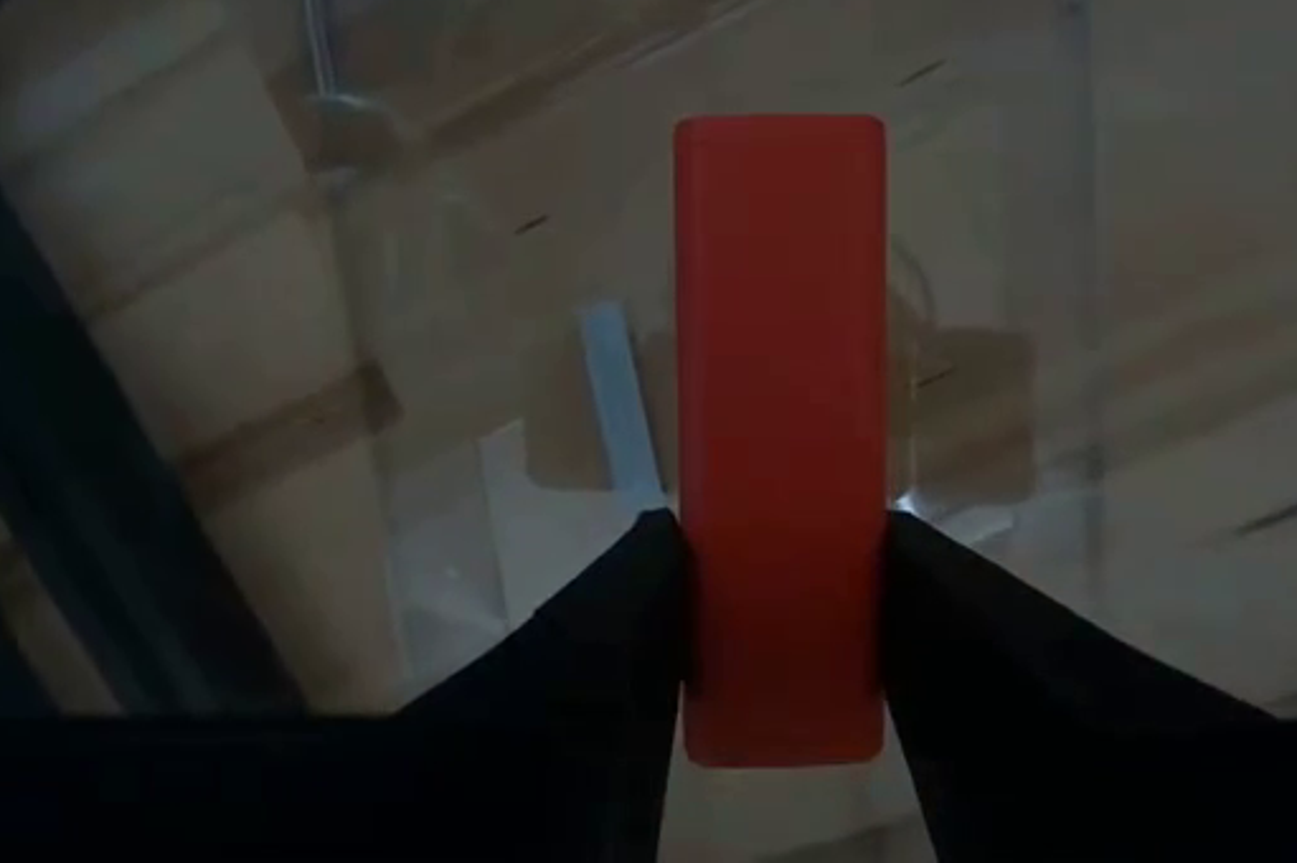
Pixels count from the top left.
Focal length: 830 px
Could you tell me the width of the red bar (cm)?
2.3 cm

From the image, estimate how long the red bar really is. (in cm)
7.5 cm

